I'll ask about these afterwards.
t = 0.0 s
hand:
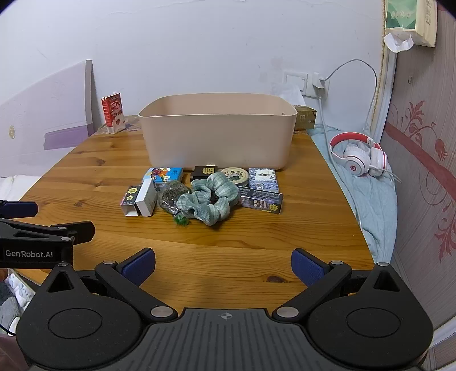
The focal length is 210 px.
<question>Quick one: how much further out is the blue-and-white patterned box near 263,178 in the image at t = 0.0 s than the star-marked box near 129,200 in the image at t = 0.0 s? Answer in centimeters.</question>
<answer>4.7</answer>
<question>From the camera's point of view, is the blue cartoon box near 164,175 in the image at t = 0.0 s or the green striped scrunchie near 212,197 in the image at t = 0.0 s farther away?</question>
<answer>blue cartoon box</answer>
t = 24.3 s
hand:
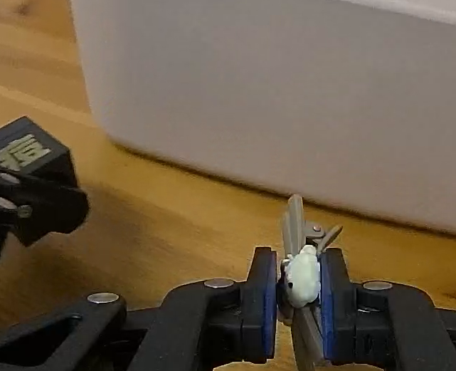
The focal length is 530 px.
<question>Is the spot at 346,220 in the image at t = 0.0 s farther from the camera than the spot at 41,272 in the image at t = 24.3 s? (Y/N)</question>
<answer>Y</answer>
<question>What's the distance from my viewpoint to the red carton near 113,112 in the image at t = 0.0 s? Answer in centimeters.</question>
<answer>57.0</answer>
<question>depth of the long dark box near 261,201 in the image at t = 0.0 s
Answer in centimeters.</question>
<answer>30.8</answer>
